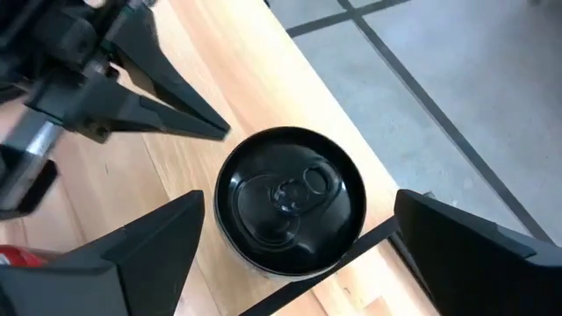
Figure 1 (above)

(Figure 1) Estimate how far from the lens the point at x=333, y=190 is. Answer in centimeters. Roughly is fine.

14 cm

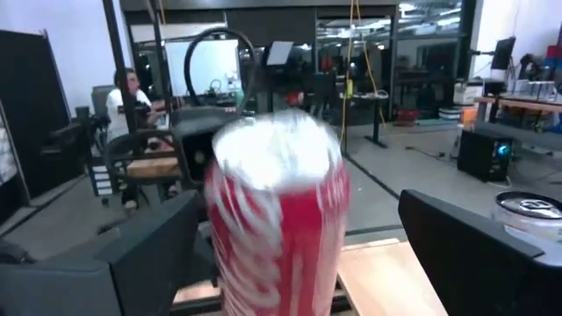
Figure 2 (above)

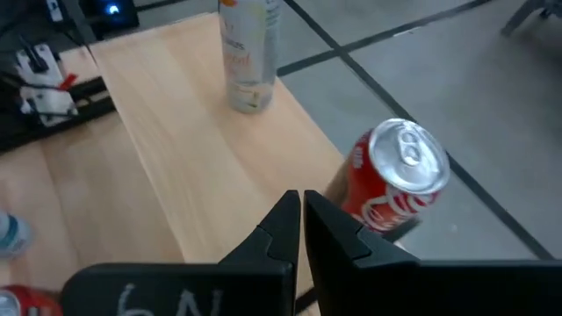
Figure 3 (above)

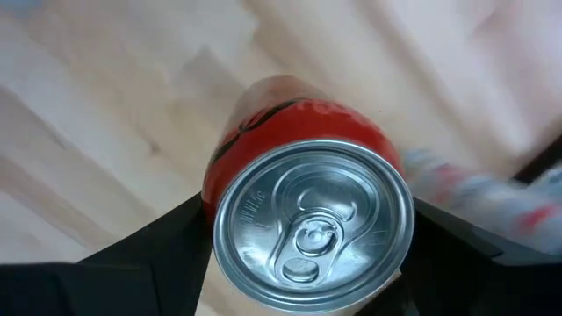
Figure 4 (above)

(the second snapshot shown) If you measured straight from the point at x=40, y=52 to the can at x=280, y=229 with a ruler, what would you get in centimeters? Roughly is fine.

384 cm

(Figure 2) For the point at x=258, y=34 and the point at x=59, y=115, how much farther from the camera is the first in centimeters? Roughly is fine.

94 cm

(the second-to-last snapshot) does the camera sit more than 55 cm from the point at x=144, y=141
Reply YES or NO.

NO

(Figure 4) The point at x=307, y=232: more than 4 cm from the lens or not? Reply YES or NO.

YES

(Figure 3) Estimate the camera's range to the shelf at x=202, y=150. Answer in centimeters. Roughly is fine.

31 cm

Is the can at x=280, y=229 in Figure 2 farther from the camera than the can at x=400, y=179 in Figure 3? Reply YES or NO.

NO

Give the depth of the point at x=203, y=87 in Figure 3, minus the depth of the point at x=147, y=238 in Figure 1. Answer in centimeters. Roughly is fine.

29 cm

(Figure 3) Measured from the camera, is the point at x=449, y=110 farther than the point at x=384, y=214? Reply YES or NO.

YES

